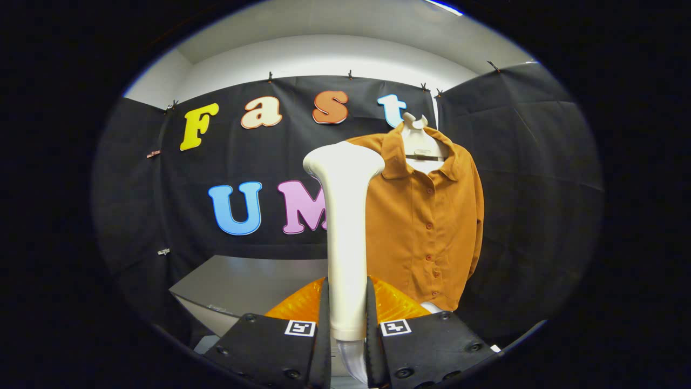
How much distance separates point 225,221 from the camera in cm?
78.5

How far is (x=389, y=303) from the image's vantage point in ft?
0.300

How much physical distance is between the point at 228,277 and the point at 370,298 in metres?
0.506

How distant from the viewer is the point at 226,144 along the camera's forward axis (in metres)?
0.738

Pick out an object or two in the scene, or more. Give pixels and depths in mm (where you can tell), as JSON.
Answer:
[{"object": "garment steamer", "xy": [345, 216], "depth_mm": 136}, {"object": "white wall", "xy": [324, 56]}, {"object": "shirt", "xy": [426, 221], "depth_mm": 407}, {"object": "grey worktop", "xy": [243, 283], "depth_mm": 374}, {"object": "white hanger", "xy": [418, 143]}]

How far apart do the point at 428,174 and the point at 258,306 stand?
0.547m

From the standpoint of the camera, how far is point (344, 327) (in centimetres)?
9.4

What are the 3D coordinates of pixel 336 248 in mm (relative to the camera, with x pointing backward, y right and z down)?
(-129, -10, 40)

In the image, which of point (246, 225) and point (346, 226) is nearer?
point (346, 226)

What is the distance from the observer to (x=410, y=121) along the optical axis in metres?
0.409

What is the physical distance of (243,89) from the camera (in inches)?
27.79

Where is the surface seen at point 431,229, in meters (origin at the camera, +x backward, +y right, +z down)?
(-0.410, 0.210, 0.082)

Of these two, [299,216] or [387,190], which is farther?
[299,216]

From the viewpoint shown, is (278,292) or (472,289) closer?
(278,292)

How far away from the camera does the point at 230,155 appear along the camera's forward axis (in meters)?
0.758

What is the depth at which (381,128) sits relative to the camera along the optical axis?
0.985 meters

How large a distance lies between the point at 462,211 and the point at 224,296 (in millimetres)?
690

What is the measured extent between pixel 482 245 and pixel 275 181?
1.177 metres
